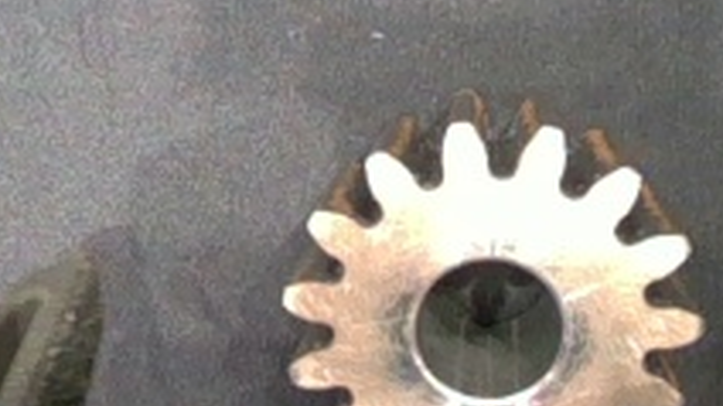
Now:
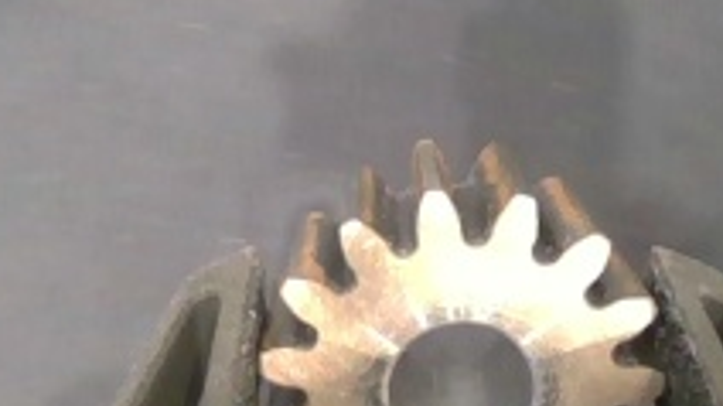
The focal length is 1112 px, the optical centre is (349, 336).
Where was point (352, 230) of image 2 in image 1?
moved
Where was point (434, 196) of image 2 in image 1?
moved
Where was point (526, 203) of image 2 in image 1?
moved
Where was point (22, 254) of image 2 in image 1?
out of view
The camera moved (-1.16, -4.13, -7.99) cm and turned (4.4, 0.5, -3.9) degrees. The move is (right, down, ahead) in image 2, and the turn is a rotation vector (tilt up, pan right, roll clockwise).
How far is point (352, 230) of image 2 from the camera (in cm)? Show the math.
In image 1: it moved, so can't triangulate
Estimated depth ≈ 10.6 cm
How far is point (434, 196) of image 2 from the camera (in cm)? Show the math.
In image 1: it moved, so can't triangulate
Estimated depth ≈ 10.5 cm
